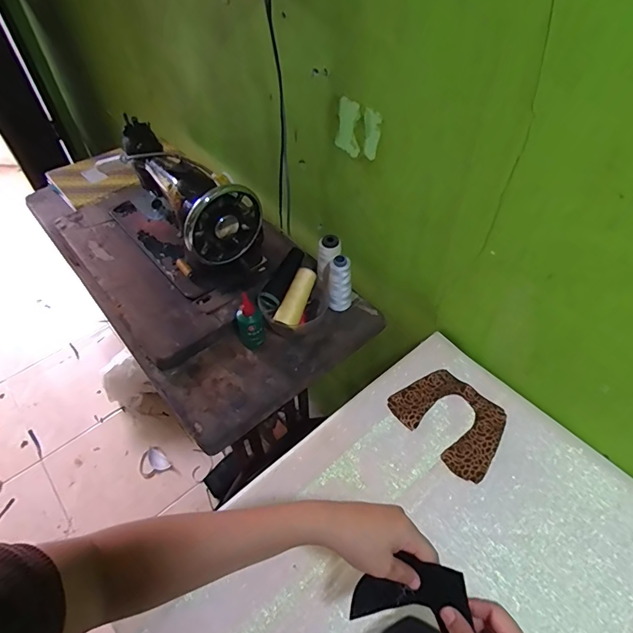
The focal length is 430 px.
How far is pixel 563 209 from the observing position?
0.482 meters

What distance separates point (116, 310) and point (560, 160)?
0.730m

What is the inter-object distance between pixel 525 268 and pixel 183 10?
994 millimetres

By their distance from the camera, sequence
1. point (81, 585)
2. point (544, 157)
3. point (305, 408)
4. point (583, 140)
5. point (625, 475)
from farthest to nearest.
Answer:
point (305, 408), point (625, 475), point (544, 157), point (583, 140), point (81, 585)

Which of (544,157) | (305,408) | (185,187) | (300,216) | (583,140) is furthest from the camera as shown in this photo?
(305,408)

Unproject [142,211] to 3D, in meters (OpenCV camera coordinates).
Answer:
(-0.389, -0.234, 0.962)

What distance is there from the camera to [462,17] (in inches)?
18.36

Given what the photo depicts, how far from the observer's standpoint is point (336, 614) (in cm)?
50.4

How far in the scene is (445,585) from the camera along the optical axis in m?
0.402

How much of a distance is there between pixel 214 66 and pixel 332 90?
0.364 meters

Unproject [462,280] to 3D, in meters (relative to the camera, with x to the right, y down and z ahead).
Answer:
(0.221, -0.054, 0.652)

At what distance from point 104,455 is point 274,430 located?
22.34 inches

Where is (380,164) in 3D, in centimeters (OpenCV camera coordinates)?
(10.0, -23.8, 67.5)

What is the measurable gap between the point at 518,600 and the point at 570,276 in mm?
386

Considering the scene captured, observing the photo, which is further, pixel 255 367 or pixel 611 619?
pixel 255 367

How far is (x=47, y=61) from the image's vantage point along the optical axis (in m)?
1.882

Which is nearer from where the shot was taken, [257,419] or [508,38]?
[508,38]

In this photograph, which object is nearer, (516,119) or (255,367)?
(516,119)

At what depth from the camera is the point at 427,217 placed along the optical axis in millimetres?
645

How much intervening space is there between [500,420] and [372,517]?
1.110ft

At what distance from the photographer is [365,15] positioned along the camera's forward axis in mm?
542

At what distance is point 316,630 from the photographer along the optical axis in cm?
49.6

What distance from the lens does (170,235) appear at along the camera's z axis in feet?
2.975
